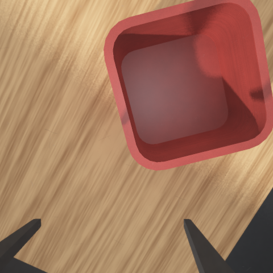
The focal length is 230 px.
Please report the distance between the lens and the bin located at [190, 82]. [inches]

~9.8 in.

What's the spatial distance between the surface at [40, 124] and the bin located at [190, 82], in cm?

~17.7 cm.

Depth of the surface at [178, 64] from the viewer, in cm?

~24.7 cm.

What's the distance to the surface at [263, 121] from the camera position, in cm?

~18.1 cm.

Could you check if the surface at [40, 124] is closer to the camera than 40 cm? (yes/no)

Yes.

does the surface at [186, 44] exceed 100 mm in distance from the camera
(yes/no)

Yes.

